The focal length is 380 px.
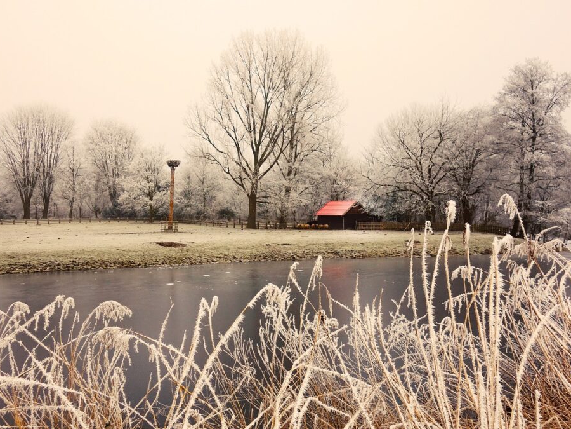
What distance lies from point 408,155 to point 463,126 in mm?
5722

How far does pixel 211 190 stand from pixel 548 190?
44468 millimetres

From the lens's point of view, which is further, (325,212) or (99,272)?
(325,212)

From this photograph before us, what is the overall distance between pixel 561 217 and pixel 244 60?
31.2 m

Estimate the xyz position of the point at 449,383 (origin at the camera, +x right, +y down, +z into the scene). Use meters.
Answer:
(1.75, 1.81, 4.12)

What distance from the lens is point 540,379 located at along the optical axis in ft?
11.4

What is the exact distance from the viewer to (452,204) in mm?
1366

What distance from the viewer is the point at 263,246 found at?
22719 millimetres

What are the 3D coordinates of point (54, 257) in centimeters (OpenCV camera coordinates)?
(-1031, 193, 1661)

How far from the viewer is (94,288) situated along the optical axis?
1239cm

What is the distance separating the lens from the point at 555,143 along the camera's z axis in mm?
30243

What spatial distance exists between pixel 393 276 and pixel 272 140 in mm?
26187

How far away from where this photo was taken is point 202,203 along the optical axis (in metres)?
59.8

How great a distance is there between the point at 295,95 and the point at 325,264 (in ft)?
81.1

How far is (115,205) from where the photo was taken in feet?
195

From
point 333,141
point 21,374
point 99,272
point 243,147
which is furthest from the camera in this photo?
point 333,141

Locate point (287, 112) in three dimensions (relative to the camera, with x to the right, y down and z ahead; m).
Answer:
(0.14, -10.33, 38.56)

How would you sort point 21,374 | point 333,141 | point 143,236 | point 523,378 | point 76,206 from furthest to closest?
point 76,206 > point 333,141 > point 143,236 > point 523,378 > point 21,374

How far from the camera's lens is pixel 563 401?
313 centimetres

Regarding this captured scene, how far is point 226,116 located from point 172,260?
23.6m

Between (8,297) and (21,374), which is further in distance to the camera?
(8,297)

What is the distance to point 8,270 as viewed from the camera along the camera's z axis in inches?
580
